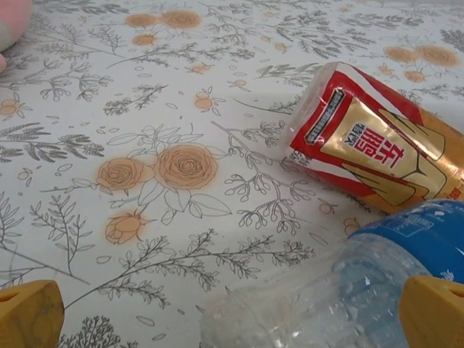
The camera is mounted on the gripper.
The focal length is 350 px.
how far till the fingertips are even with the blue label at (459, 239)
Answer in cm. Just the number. 3.5
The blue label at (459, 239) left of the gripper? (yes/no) No
